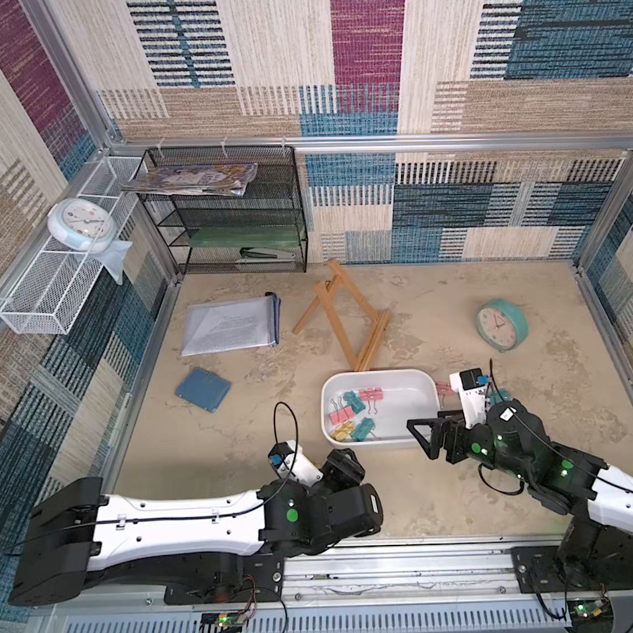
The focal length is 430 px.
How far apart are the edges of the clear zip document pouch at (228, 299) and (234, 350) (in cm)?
16.4
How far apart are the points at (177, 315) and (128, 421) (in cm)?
28.3
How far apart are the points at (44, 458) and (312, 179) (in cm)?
78.4
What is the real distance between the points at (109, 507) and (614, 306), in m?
1.175
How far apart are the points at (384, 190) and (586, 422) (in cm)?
71.2
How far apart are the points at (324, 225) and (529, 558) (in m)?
0.871
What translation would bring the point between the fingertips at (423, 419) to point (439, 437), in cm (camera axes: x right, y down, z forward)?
1.1, 0.1, -10.1
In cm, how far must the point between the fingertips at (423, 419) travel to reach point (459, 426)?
11.2
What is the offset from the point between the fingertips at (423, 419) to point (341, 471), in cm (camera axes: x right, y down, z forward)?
-14.2, 5.8, -9.3
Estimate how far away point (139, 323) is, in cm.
108.7
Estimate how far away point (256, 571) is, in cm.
75.1
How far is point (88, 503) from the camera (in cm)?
44.3
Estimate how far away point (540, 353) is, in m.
1.046
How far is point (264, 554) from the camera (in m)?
0.521
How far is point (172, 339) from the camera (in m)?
1.078
